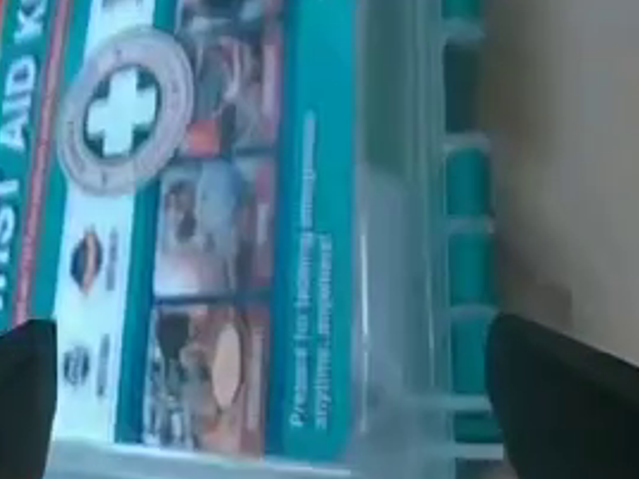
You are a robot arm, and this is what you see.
I'd like the distance from the camera to the spot at pixel (609, 380). (in centimetres) Use a full sentence.
The estimated depth of the spot at pixel (609, 380) from the camera is 8.9 cm.

I'd like the distance from the camera to the spot at pixel (478, 251). (in centimetres) Use a full sentence.
The estimated depth of the spot at pixel (478, 251) from the camera is 13.1 cm.

I'd like the distance from the camera to the spot at pixel (380, 10). (in centimetres) Use a full sentence.
The estimated depth of the spot at pixel (380, 10) from the camera is 13.9 cm.

I'd like the distance from the camera to the spot at pixel (637, 456). (in centimetres) Use a full sentence.
The estimated depth of the spot at pixel (637, 456) from the camera is 8.2 cm.

